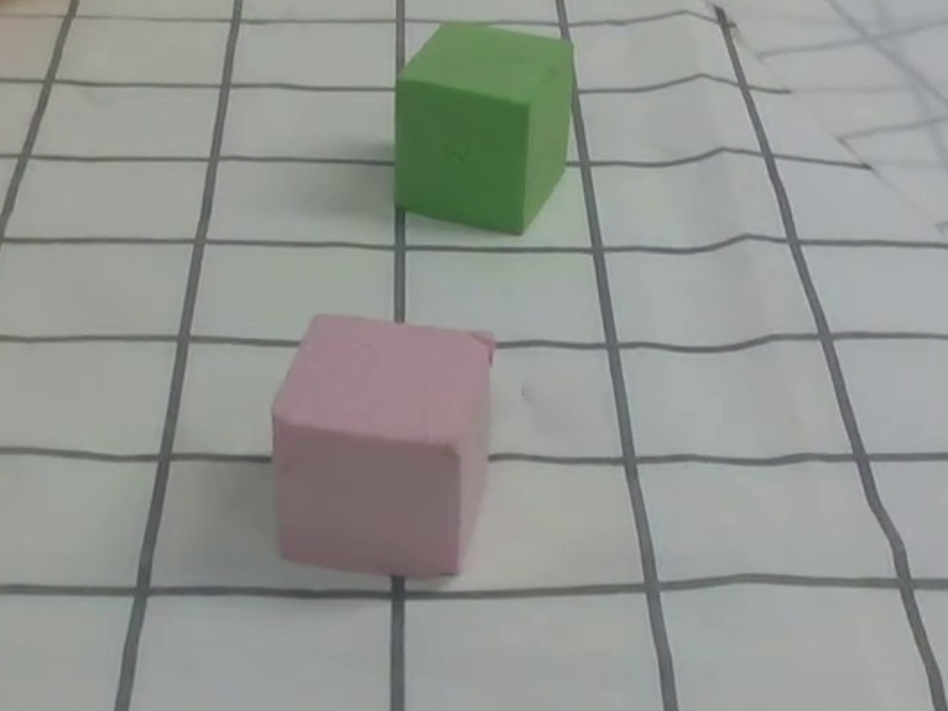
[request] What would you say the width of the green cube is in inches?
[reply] about 1.7 inches
